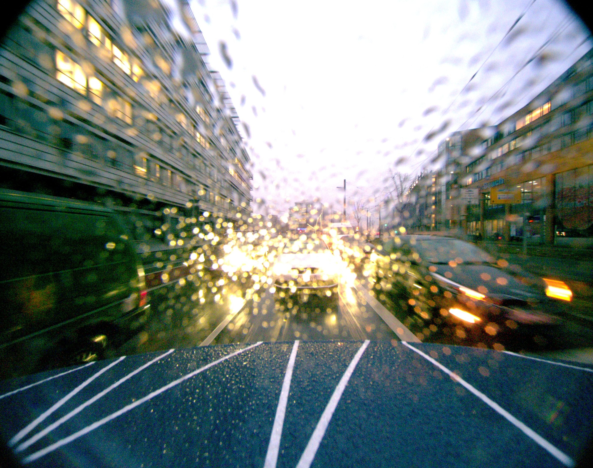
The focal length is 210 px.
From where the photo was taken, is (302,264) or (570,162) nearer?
(302,264)

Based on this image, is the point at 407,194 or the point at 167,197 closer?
the point at 407,194

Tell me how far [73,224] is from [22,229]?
1.16ft

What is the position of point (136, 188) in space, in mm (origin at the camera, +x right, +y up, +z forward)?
(-11283, 3321, 14602)

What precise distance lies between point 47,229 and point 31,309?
658 millimetres

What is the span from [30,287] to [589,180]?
160ft

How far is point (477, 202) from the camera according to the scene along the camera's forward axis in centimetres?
2721

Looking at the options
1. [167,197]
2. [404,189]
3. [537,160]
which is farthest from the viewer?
[537,160]

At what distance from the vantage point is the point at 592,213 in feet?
88.9

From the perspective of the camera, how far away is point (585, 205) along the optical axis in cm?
2787

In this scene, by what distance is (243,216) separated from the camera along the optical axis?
120 feet

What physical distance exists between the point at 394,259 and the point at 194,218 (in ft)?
59.3

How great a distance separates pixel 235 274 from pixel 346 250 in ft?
20.2

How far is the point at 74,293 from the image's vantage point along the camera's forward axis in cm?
185

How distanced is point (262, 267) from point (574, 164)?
45.4 metres

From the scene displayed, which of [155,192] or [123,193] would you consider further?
[155,192]

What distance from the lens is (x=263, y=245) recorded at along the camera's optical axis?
10.4 m

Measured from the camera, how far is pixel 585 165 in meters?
27.6

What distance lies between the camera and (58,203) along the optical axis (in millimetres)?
10855

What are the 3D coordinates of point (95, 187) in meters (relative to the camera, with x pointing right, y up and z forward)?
(-11.44, 2.74, 11.81)

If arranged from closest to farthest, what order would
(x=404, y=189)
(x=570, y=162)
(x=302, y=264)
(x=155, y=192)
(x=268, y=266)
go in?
(x=302, y=264), (x=268, y=266), (x=404, y=189), (x=155, y=192), (x=570, y=162)

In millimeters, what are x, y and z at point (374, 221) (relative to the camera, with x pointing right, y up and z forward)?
(24882, 4923, 67147)

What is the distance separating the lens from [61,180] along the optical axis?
33.3 ft
